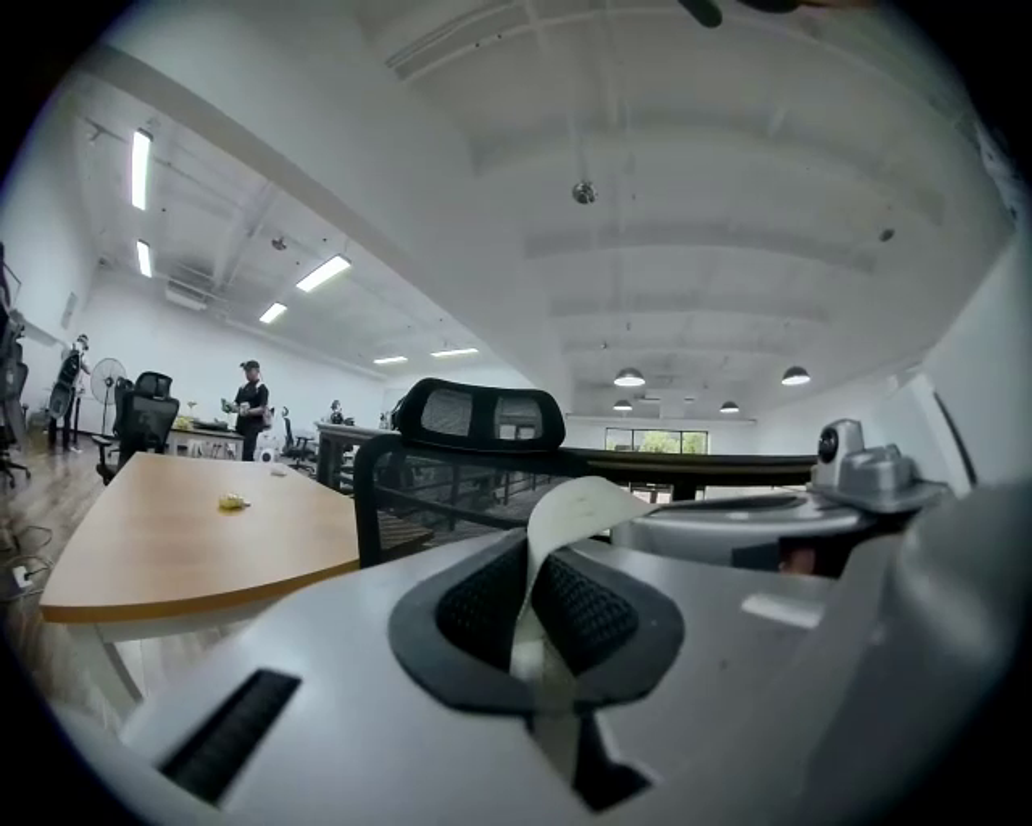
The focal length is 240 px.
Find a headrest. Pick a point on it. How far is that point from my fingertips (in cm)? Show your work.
Where the fingertips would meet: at (535, 523), depth ~ 11.0 cm
Headrest: at (442, 413), depth ~ 52.8 cm
Ahead = object depth - fingertip depth = 52.8 - 11.0 = 41.8 cm
Right of the fingertips ~ -17.7 cm
Down from the fingertips ~ -4.7 cm
Straight-line distance = sqrt(ahead**2 + right**2 + down**2) = sqrt(41.8**2 + (-17.7)**2 + (-4.7)**2) = 45.6 cm
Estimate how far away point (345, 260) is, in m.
2.176
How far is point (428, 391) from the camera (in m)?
0.517
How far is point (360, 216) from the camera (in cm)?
101.8
